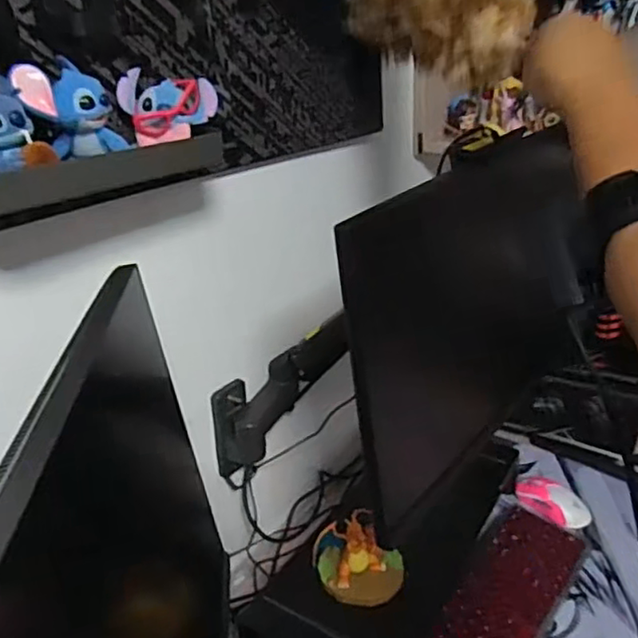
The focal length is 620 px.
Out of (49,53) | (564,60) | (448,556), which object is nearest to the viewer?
(564,60)

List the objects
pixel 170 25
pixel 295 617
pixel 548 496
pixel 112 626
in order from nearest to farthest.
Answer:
pixel 170 25
pixel 112 626
pixel 295 617
pixel 548 496

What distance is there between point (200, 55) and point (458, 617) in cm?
78.3

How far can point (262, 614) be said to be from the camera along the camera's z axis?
820 mm

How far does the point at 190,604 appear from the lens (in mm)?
756

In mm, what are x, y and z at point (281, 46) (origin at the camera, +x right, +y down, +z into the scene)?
(-49, -351, 789)

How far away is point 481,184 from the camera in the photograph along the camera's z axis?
70.2cm

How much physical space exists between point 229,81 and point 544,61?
15.84 inches

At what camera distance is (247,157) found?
0.787 metres

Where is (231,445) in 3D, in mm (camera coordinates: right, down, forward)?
(-122, 176, 872)

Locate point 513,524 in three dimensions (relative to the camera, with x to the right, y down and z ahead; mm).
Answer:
(306, 324, 1004)

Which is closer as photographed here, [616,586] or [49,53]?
[49,53]

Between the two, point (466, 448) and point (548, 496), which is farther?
point (548, 496)

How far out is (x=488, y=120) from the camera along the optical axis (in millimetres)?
1146

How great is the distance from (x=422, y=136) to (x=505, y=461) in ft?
1.980

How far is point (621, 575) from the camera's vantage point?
0.951m

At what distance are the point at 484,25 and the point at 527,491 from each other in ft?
2.574

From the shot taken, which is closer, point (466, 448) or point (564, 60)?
point (564, 60)

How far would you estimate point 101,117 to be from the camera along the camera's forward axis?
51.3 cm

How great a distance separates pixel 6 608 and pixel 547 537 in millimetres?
753

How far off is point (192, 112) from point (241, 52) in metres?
0.185

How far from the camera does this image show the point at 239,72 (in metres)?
0.743

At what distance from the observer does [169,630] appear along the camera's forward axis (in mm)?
738
